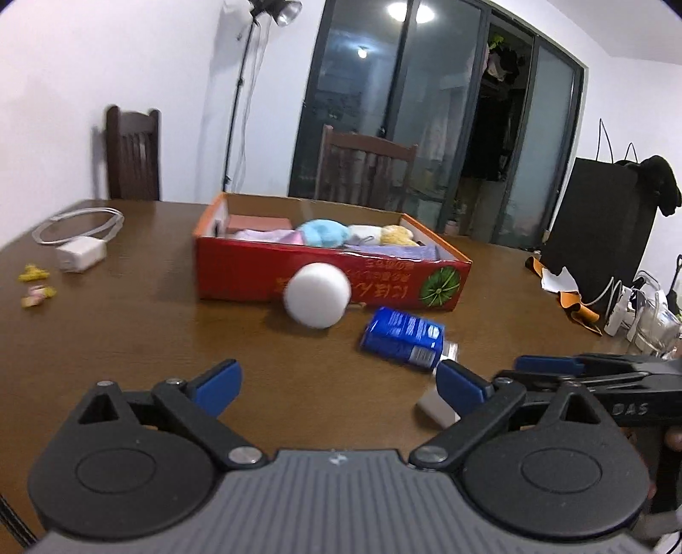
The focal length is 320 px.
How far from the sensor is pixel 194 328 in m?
0.28

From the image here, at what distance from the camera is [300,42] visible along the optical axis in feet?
4.94

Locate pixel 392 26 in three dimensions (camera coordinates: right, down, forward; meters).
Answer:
(0.361, -1.757, 1.614)

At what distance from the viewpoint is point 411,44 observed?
1.67 metres

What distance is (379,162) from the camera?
1.28 m

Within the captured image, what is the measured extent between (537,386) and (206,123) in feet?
6.64

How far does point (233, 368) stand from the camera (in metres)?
0.13

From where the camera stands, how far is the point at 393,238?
477 mm

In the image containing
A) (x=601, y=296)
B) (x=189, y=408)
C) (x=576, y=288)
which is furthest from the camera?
(x=576, y=288)

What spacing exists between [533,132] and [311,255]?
8.766ft

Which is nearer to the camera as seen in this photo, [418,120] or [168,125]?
[168,125]

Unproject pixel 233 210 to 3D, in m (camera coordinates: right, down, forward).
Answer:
(-0.174, -0.122, 0.494)

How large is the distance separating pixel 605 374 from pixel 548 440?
18.8 cm

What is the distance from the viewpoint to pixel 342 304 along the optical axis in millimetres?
300

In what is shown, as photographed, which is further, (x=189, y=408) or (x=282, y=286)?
(x=282, y=286)

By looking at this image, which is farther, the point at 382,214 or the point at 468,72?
the point at 468,72

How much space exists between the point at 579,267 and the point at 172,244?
0.82m

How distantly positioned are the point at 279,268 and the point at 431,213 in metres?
2.23

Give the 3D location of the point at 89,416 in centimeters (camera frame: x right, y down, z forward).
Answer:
(-7.6, 4.0, 6.8)

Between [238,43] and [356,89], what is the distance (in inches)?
32.85

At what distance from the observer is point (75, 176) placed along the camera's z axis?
0.53 m

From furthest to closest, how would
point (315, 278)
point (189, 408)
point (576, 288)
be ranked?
point (576, 288) → point (315, 278) → point (189, 408)

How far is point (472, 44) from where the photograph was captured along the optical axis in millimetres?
1705
